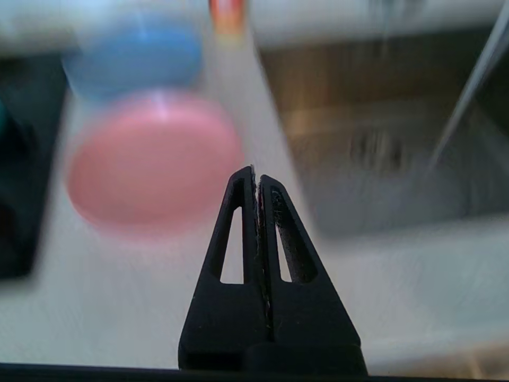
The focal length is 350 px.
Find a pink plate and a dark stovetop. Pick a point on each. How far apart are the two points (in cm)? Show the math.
Pink plate: at (158, 157), depth: about 43.0 cm
Dark stovetop: at (12, 166), depth: about 43.8 cm
Offset in the image plane: about 18.9 cm
Depth offset = 43.8 - 43.0 = 0.8 cm
Distance = sqrt(offset in the image plane^2 + depth offset^2) = sqrt(18.9^2 + 0.8^2) = 18.9 cm
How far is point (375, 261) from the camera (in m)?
0.331
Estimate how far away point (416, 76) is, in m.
0.706
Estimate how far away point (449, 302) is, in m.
0.304
